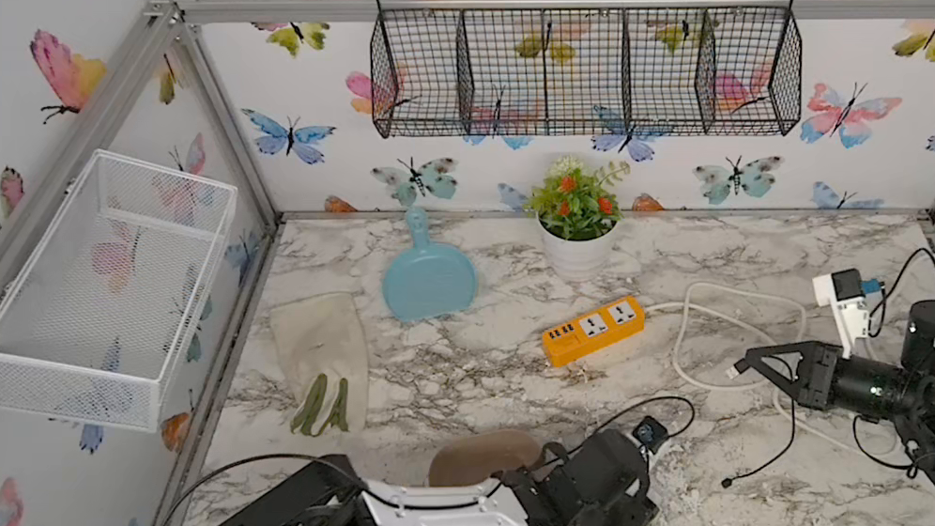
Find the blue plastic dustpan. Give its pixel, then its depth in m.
(424, 281), 1.131 m
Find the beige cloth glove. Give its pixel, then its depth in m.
(316, 335), 1.064 m
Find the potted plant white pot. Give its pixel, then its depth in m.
(574, 260), 1.103 m
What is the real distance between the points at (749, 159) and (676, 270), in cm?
22.8
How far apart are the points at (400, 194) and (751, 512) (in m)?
0.773
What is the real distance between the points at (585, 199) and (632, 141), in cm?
20.2
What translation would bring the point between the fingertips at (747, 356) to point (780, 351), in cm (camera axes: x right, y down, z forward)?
2.9, -0.8, -2.6
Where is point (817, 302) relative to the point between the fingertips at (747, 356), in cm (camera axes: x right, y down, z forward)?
6.2, -6.0, -4.2
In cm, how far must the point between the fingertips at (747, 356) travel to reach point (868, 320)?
13.1
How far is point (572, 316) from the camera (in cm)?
108.3
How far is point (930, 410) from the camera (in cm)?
64.7
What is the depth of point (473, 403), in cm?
100.2
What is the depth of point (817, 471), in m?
0.942
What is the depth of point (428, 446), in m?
0.963
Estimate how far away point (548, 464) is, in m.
0.715
